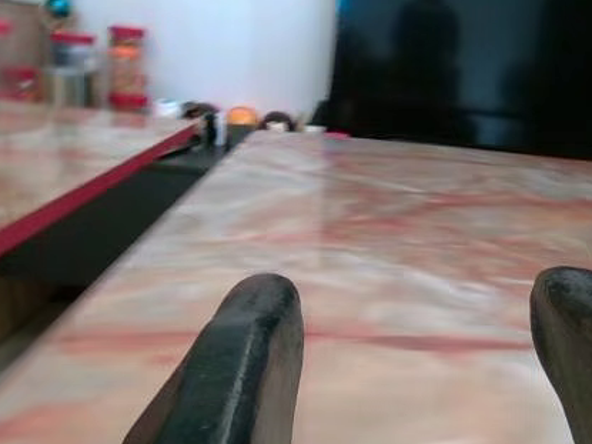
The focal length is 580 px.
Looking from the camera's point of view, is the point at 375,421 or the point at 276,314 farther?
the point at 375,421

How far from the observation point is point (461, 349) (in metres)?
0.343

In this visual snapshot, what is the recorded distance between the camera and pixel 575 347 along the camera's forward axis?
7.9 cm

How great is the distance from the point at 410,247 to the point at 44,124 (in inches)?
27.00

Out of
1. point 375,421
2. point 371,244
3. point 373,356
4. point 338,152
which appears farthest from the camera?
point 338,152

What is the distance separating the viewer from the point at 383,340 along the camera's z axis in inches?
13.75

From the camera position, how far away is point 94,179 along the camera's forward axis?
2.261ft

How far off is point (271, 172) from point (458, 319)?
429mm

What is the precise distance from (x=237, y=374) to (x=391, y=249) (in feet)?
1.469

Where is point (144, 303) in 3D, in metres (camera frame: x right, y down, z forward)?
(-0.098, 0.054, 0.387)

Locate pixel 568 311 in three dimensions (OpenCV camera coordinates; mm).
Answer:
(40, 13, 81)

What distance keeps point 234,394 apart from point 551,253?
20.26 inches

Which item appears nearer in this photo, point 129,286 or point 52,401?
point 52,401

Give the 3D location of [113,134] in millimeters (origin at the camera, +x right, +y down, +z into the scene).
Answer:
(-276, -131, 923)

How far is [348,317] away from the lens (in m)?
0.376

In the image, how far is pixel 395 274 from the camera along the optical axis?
1.467 feet

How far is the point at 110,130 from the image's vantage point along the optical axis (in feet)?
3.122

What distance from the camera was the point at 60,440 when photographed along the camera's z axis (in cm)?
26.0

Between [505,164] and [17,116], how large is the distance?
2.604 ft

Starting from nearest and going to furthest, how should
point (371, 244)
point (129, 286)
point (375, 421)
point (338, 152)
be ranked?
1. point (375, 421)
2. point (129, 286)
3. point (371, 244)
4. point (338, 152)

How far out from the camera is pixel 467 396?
29.6 centimetres

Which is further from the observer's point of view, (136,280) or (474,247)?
(474,247)

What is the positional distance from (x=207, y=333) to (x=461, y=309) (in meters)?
0.346
